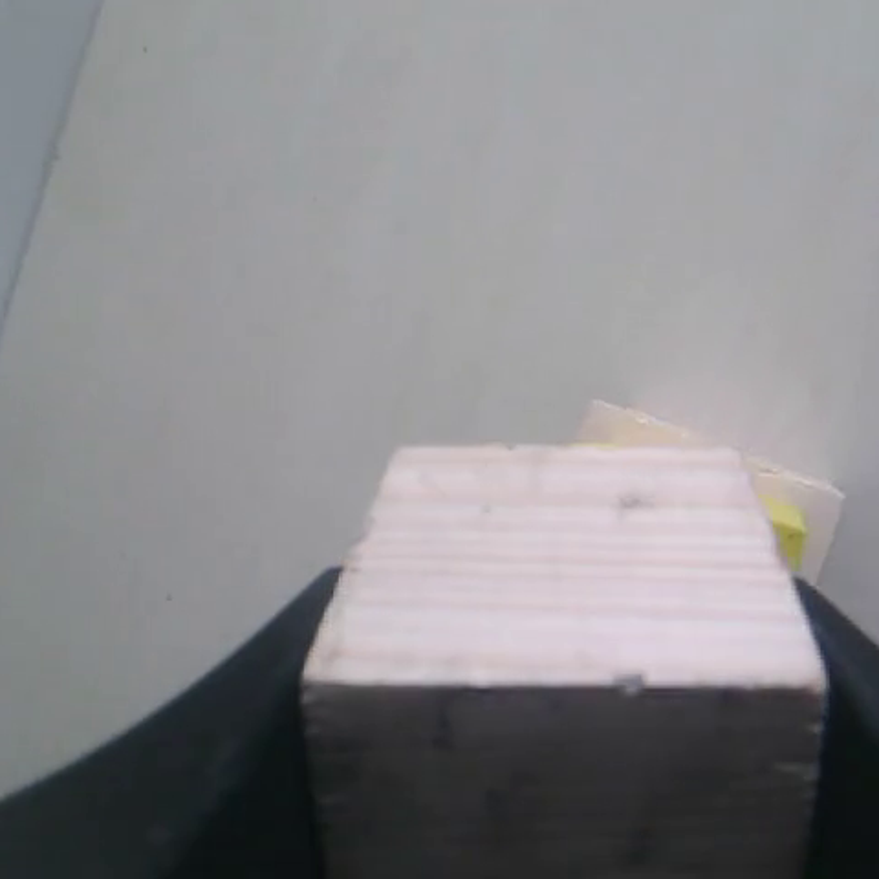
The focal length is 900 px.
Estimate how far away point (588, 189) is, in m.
0.362
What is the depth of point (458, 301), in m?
0.373
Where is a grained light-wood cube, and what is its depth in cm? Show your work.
Location: (564, 672)
Edges: (308, 662), (819, 662)
Size in pixels = 819 - 308 = 511 px
Actual size: about 4.6 cm
Distance = focal length * actual size / size in pixels = 900 * 4.6 / 511 = 8.1 cm
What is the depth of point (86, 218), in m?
0.417
